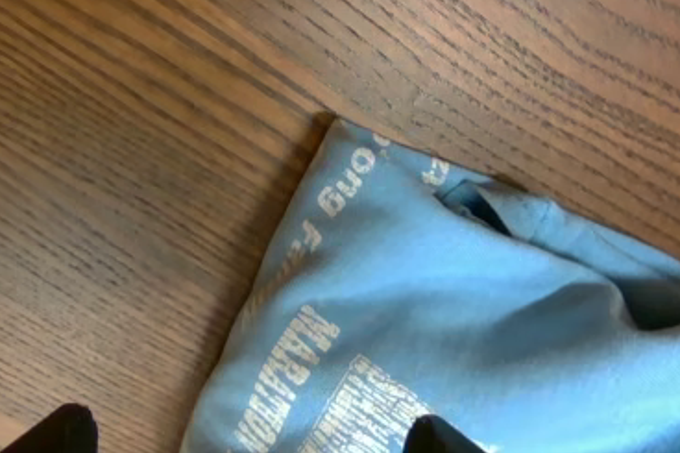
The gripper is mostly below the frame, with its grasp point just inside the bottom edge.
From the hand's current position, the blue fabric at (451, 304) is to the right.
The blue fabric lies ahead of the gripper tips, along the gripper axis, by 9 centimeters.
